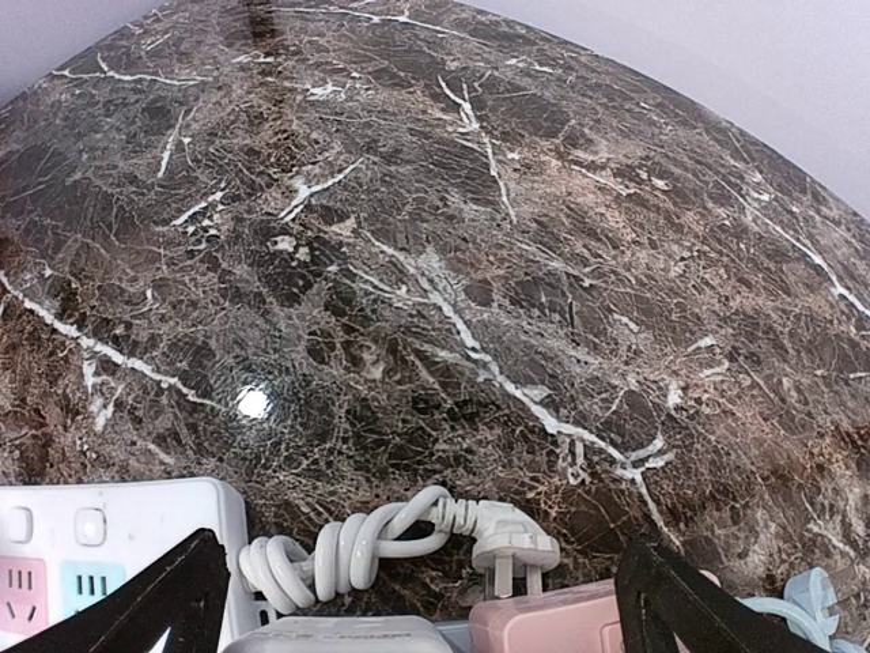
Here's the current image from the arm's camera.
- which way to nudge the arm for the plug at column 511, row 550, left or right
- The answer is right.
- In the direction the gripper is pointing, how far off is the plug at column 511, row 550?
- I'd say 4.0 centimetres.
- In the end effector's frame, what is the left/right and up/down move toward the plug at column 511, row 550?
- You'd move 3.1 centimetres right and 4.8 centimetres down.
